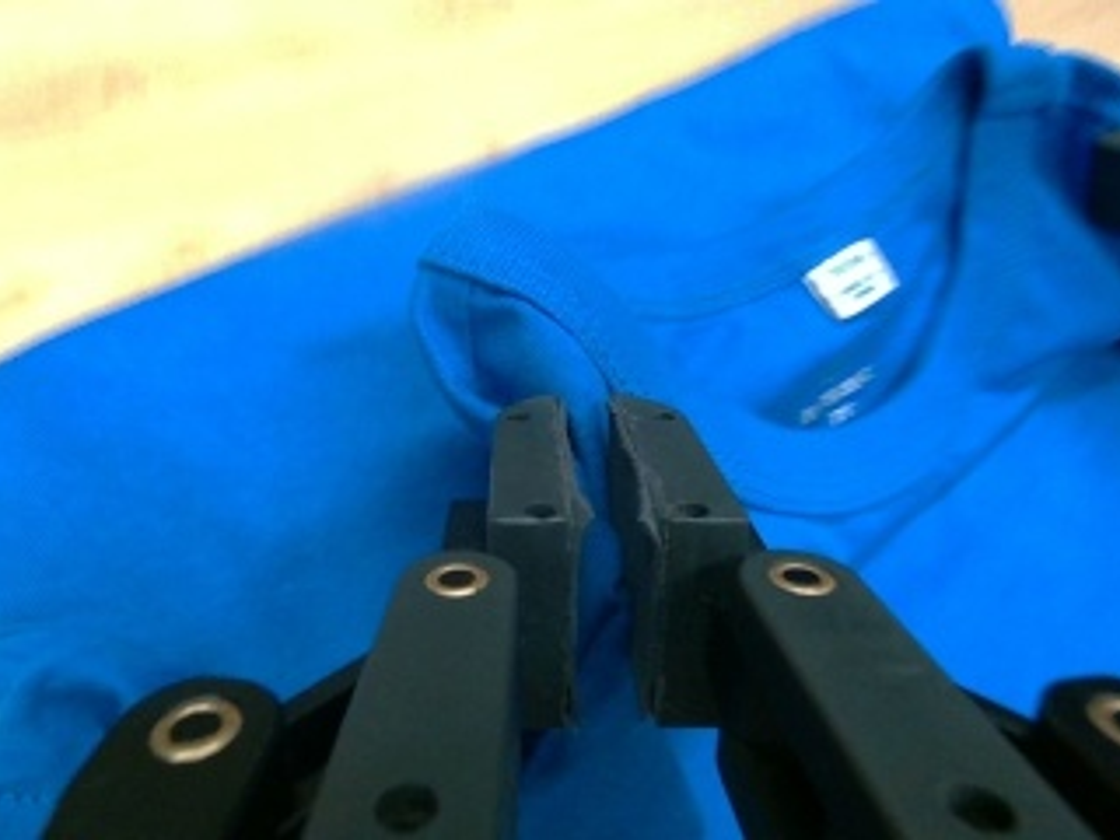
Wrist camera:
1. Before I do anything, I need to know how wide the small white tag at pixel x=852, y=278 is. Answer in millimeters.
15 mm
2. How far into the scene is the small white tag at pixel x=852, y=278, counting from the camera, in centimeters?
18.5 cm
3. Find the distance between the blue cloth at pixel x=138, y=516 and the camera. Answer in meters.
0.118 m
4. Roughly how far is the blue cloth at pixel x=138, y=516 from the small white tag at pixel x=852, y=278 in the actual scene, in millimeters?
164 mm
